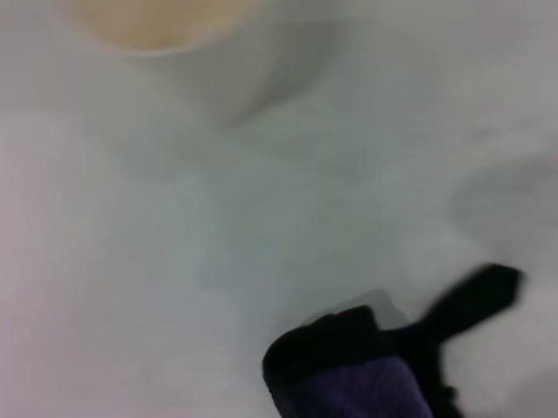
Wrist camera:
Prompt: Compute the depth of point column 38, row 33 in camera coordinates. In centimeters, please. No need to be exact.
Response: about 24cm

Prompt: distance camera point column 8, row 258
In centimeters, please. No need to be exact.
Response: about 24cm

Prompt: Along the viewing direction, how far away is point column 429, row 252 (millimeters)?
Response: about 226mm

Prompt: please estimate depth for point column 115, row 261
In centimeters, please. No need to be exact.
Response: about 23cm

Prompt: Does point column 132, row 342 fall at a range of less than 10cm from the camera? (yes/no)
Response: no

